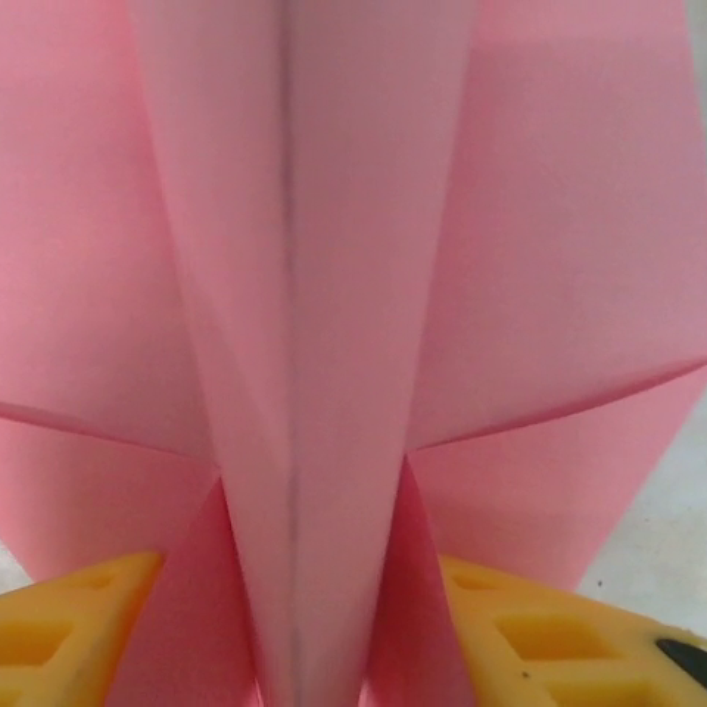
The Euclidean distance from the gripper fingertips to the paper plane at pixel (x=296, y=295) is 4.9 centimeters.
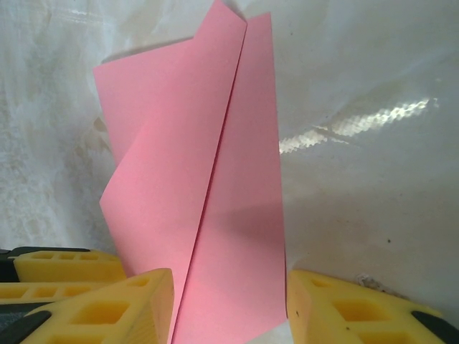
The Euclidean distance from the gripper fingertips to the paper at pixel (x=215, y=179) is 3.5 centimeters.
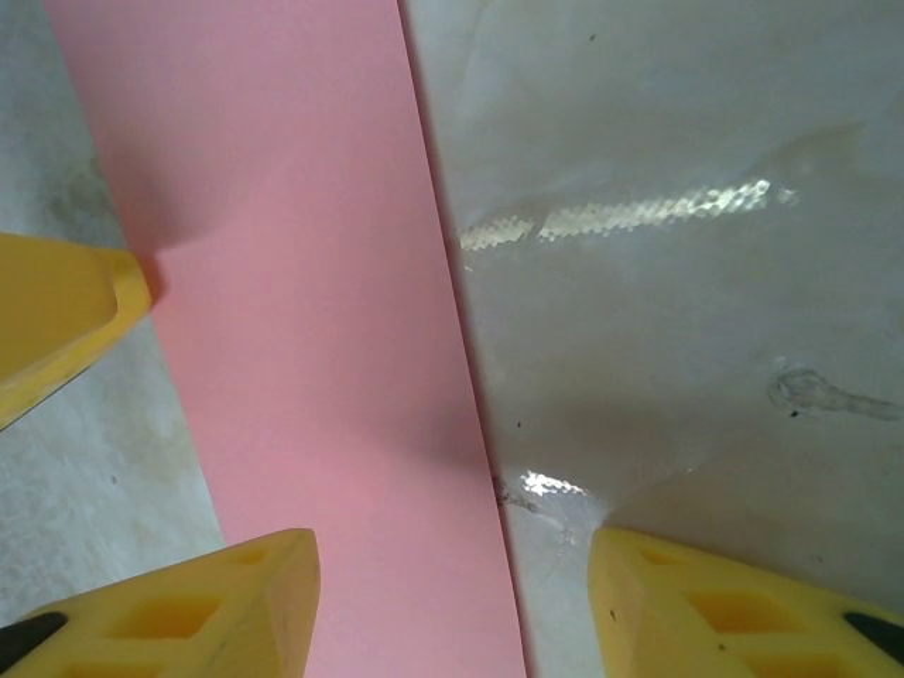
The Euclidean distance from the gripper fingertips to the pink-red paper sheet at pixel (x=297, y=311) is 6.2 centimeters.
